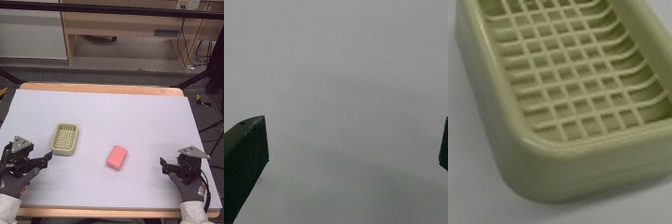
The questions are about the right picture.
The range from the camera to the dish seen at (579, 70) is 0.210 meters.
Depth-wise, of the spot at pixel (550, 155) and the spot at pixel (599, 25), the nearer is the spot at pixel (550, 155).
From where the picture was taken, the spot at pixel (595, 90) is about 0.204 meters away.
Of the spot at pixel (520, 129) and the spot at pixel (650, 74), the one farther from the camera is the spot at pixel (650, 74).
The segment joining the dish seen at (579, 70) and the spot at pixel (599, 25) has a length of 0.034 meters.
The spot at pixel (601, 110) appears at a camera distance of 0.192 meters.
